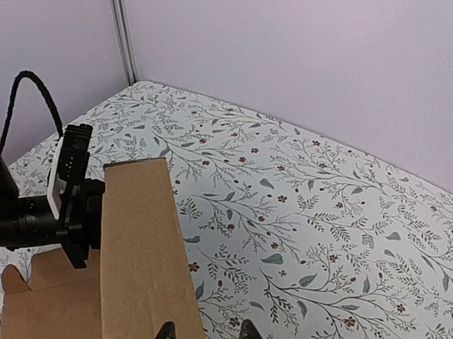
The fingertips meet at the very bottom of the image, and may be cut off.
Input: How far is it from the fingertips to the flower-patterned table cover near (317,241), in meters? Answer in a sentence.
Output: The straight-line distance between the gripper tips and the flower-patterned table cover near (317,241) is 0.382m.
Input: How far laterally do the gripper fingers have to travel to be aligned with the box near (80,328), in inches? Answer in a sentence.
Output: The sideways correction needed to align the end effector with the box near (80,328) is 6.7in left.
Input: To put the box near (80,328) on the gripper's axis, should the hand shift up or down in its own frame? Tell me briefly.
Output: It's down.
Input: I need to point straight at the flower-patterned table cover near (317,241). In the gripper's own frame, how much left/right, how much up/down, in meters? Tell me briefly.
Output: Move the gripper 0.184m right and 0.173m down.
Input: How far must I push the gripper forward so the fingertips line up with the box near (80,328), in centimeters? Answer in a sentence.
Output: To be level with the box near (80,328), the gripper must still advance 15.9cm.
